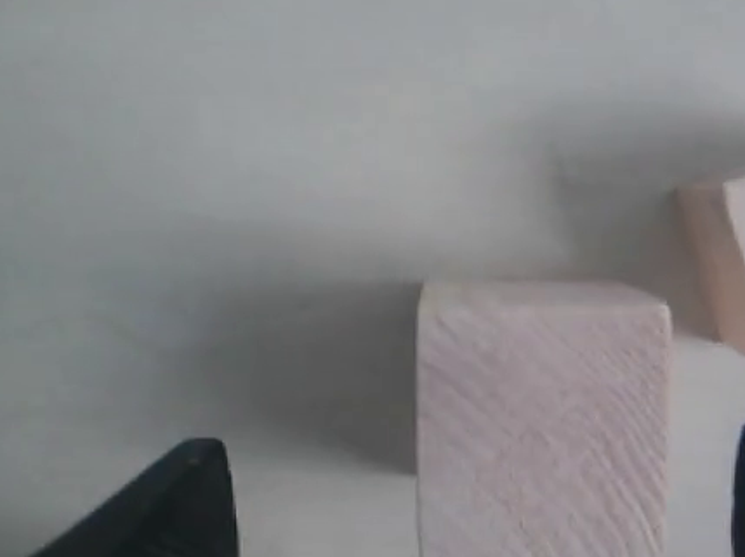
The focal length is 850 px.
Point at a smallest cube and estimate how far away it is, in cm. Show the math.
Location: (544, 375)
Endpoints: (417, 425), (665, 425)
Size in the image = 665 − 417 = 248 px
Physical size ≈ 4.7 cm
Distance from the camera = focal length × physical size ÷ size in the image = 850 × 4.7 ÷ 248 = 16.1 cm
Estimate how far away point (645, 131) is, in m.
0.210
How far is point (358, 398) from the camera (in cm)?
21.2
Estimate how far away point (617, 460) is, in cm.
16.3
